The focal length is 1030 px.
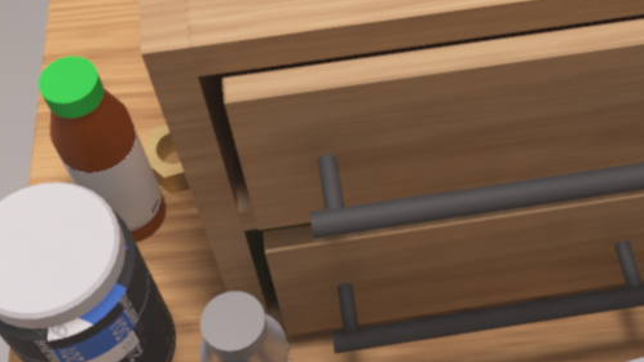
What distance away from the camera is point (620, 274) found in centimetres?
56.5

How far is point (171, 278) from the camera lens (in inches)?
24.51

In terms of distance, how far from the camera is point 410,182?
17.93 inches

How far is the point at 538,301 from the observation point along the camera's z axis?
515 mm

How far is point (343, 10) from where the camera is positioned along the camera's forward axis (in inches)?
15.10

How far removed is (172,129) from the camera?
0.421 metres

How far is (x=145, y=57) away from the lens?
1.250 ft
